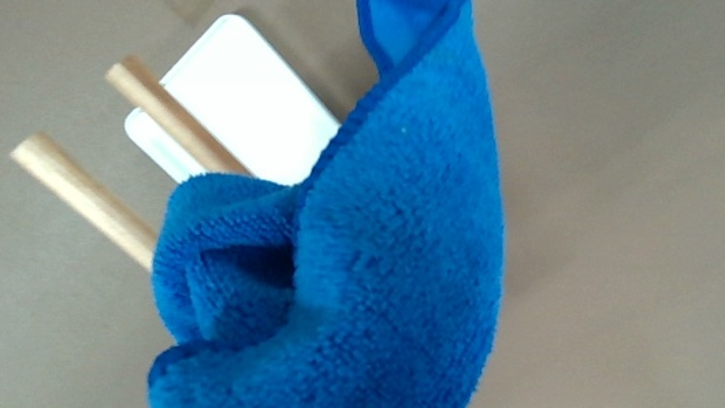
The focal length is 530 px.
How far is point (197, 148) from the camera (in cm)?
23.6
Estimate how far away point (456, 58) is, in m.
0.109
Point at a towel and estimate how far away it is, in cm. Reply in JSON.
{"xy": [357, 338], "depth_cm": 8.5}
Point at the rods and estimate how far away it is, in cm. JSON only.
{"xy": [81, 190], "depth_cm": 21.9}
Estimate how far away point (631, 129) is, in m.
0.336
